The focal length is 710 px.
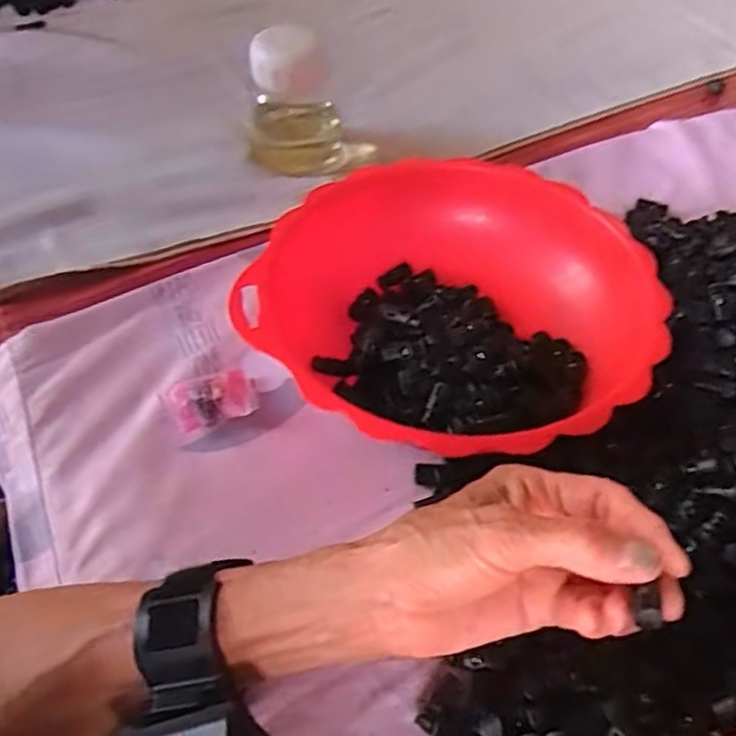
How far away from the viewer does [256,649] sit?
12.06 inches

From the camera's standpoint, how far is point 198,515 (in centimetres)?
40.8

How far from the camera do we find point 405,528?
289 millimetres

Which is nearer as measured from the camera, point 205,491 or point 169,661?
point 169,661

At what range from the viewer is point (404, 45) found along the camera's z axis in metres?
0.731

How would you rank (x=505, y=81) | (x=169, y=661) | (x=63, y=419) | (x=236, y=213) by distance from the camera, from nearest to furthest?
(x=169, y=661), (x=63, y=419), (x=236, y=213), (x=505, y=81)

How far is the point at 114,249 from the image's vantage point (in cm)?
54.3

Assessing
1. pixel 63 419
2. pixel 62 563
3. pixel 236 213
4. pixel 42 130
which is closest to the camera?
pixel 62 563

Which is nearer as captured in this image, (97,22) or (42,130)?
(42,130)

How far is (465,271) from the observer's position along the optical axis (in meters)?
0.508

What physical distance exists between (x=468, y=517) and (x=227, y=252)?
0.338 metres

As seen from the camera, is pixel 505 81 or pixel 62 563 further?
pixel 505 81

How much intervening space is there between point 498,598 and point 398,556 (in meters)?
0.052

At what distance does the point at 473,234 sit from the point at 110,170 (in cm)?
31.6

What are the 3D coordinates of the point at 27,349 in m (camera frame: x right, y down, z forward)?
(-0.221, -0.012, 0.476)

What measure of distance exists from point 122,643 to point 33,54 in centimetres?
61.9

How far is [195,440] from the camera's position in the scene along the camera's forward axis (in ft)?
1.440

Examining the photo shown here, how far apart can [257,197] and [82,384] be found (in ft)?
0.684

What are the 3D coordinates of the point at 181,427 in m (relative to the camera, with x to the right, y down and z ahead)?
(-0.112, 0.036, 0.436)

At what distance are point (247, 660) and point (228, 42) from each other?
2.060ft

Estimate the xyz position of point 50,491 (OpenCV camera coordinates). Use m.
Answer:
(-0.183, 0.071, 0.422)

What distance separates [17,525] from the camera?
0.422m

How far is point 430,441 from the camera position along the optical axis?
36.6 cm
